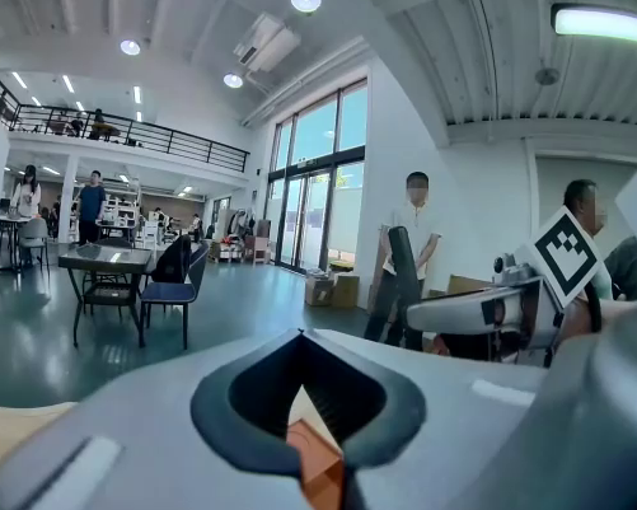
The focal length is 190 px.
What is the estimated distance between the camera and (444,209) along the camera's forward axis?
214.7cm

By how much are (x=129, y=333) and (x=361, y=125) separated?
440.9cm

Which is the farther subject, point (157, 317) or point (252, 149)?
point (252, 149)

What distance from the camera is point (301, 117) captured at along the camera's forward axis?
429.1 cm

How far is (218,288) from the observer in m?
2.618

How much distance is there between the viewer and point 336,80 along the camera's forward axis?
10.368 feet

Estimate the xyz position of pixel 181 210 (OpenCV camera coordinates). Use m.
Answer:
(-4.806, -1.500, 5.654)

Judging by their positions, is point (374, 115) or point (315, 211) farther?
point (315, 211)

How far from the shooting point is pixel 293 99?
400.3cm

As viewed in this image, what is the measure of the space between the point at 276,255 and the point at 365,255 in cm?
262.8

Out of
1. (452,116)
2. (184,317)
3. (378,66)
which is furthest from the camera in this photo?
(378,66)

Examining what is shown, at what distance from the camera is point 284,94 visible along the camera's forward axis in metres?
3.891

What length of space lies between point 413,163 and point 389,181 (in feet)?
1.364

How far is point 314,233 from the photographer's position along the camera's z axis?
4064 millimetres

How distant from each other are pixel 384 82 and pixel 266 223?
13.311 ft

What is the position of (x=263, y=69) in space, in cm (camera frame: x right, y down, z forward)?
(-124.1, -452.4, 334.4)

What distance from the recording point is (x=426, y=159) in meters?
2.224

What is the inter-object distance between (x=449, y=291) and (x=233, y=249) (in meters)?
4.296

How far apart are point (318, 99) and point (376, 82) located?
1827 mm

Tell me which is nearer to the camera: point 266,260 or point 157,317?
point 157,317

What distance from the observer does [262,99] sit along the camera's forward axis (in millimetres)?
4819

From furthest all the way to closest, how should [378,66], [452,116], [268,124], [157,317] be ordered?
[268,124], [378,66], [452,116], [157,317]

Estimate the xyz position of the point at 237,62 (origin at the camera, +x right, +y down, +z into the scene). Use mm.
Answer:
(-2045, -5054, 3365)
